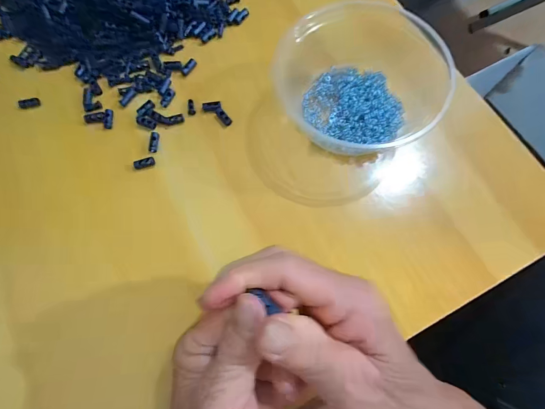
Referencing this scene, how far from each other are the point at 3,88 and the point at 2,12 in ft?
0.305

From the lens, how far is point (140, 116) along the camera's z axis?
28.8 cm

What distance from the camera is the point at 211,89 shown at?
294 mm

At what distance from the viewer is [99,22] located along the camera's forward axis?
0.299m

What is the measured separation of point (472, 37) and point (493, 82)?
41.3 centimetres

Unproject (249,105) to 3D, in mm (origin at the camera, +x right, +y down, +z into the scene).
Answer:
(-23, -97, 292)

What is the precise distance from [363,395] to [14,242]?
0.921 ft

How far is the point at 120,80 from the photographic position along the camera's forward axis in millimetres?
301

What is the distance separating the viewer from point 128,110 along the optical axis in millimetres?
292

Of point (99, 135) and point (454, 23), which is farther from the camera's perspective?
point (454, 23)

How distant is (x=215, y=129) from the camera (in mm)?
284

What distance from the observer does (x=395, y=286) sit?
244 mm

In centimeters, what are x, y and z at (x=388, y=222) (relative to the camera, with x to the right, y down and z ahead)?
(10.1, 1.6, 25.8)

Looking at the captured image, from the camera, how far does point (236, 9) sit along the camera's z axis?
0.324m

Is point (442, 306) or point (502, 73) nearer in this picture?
point (442, 306)

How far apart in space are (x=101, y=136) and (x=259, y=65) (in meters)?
0.173

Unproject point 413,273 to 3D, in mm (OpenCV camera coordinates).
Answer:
(118, 58, 248)

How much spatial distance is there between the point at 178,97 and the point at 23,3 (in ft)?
0.682

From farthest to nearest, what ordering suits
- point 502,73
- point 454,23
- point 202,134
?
point 454,23
point 502,73
point 202,134

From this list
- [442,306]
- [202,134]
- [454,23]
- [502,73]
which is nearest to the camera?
[442,306]

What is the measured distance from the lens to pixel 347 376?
0.132 meters

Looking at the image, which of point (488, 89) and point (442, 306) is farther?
point (488, 89)

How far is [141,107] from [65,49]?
10.6cm
